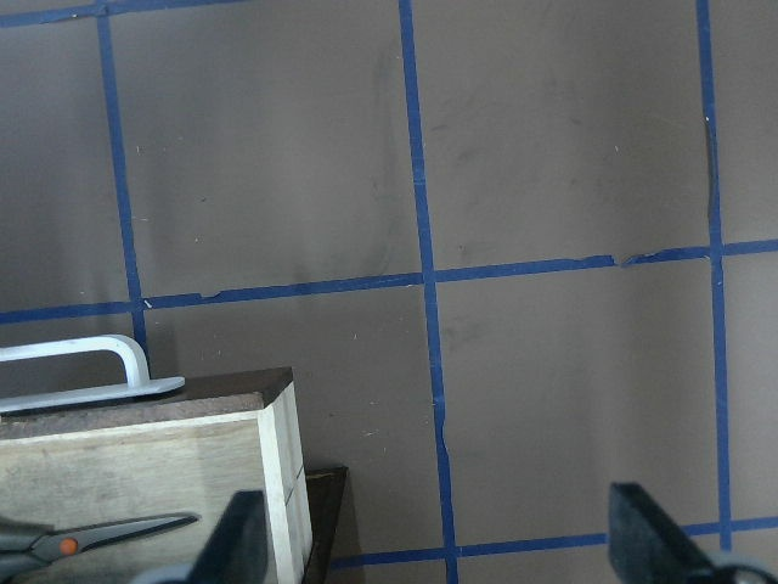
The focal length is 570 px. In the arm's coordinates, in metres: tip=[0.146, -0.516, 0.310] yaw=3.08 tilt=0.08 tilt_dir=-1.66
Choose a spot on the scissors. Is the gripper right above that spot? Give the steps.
Scissors: at (30, 546)
Where the gripper would land: (409, 353)
Error right in the picture ≈ -0.244 m
Error up in the picture ≈ -0.100 m
Picture right, in the arm's axes = (cos(yaw), sin(yaw)) = (cos(3.08), sin(3.08)) = (-0.998, 0.062)
Picture up, in the arm's axes = (-sin(yaw), cos(yaw)) = (-0.062, -0.998)
Move = error right × picture right + error up × picture up = -0.244 × (-0.998, 0.062) + (-0.100) × (-0.062, -0.998) = (0.250, 0.085) m
Goal = tip + move = (0.146, -0.516) + (0.250, 0.085) = (0.396, -0.431) m
Length of the move = √(0.250² + 0.085²) = 0.264 m
Lined up (within 0.02 m)? 0.264 ≥ 0.02, so no
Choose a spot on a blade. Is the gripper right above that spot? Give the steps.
Blade: at (61, 544)
Where the gripper would land: (409, 353)
Error right in the picture ≈ -0.225 m
Error up in the picture ≈ -0.099 m
Picture right, in the arm's axes = (cos(yaw), sin(yaw)) = (cos(3.08), sin(3.08)) = (-0.998, 0.062)
Picture up, in the arm's axes = (-sin(yaw), cos(yaw)) = (-0.062, -0.998)
Move = error right × picture right + error up × picture up = -0.225 × (-0.998, 0.062) + (-0.099) × (-0.062, -0.998) = (0.231, 0.085) m
Goal = tip + move = (0.146, -0.516) + (0.231, 0.085) = (0.377, -0.431) m
Length of the move = √(0.231² + 0.085²) = 0.246 m
Lined up (within 0.02 m)? 0.246 ≥ 0.02, so no
